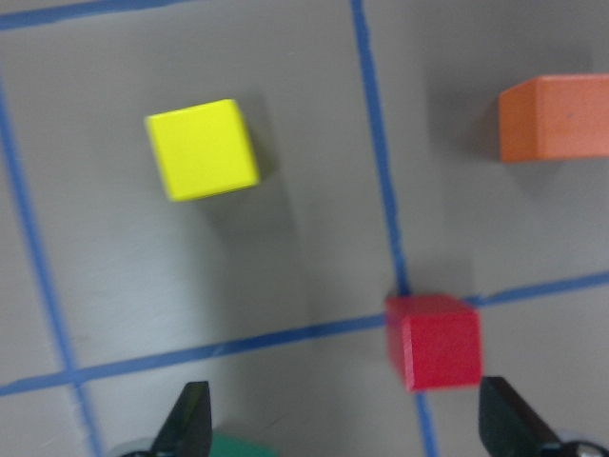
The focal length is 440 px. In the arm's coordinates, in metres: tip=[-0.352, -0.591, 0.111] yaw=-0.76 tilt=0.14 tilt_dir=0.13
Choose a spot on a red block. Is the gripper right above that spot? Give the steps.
Red block: at (434, 345)
Where the gripper would land: (310, 316)
Error right in the image ≈ 0.067 m
Error up in the image ≈ -0.009 m
Image right, in the arm's axes = (cos(yaw), sin(yaw)) = (cos(-0.76), sin(-0.76)) = (0.725, -0.689)
Image up, in the arm's axes = (-sin(yaw), cos(yaw)) = (0.689, 0.725)
Move = error right * image right + error up * image up = 0.067 * (0.725, -0.689) + (-0.009) * (0.689, 0.725) = (0.042, -0.053) m
New position = tip + move = (-0.352, -0.591) + (0.042, -0.053) = (-0.310, -0.644) m
Distance to move = sqrt(0.042^2 + (-0.053)^2) = 0.068 m
Lined up (within 0.02 m)? 0.068 >= 0.02, so no
